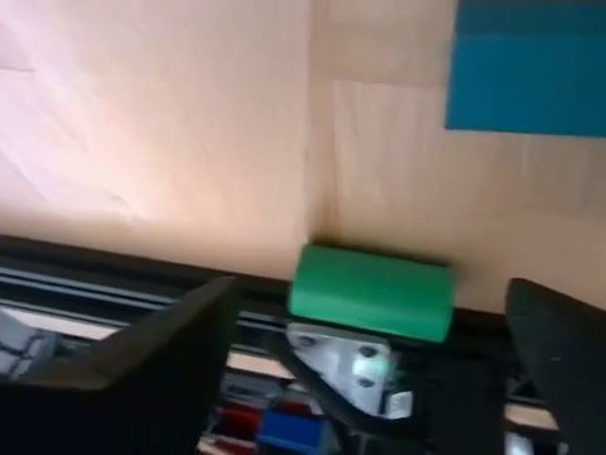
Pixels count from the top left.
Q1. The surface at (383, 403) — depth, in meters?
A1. 0.186 m, roughly.

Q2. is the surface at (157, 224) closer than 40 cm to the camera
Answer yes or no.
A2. yes

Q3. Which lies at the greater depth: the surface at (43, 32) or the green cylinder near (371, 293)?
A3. The green cylinder near (371, 293), it's more distant.

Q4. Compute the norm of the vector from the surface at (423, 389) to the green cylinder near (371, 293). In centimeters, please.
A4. About 5.0 cm apart.

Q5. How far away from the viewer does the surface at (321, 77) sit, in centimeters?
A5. 10.7 cm from the camera.

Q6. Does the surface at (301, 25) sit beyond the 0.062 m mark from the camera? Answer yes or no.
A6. yes

